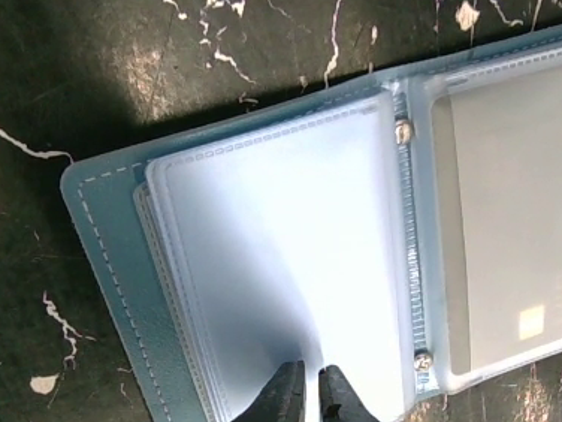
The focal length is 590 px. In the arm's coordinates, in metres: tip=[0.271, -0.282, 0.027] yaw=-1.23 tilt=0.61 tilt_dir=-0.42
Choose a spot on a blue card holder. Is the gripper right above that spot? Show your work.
Blue card holder: pixel (407, 186)
Spot straight below the gripper: (310, 375)
Offset right in the picture ~ 0.030 m
Offset up in the picture ~ 0.045 m
Picture right, in the arm's axes = (cos(yaw), sin(yaw)) = (cos(-1.23), sin(-1.23)) = (0.334, -0.942)
Picture up, in the arm's axes = (-sin(yaw), cos(yaw)) = (0.942, 0.334)
Move = offset right * picture right + offset up * picture up = 0.030 * (0.334, -0.942) + 0.045 * (0.942, 0.334) = (0.052, -0.013) m
Goal = tip + move = (0.271, -0.282) + (0.052, -0.013) = (0.323, -0.295) m
Length of the move = sqrt(0.052**2 + (-0.013)**2) = 0.054 m
Lined up (within 0.02 m)? 0.054 >= 0.02, so no
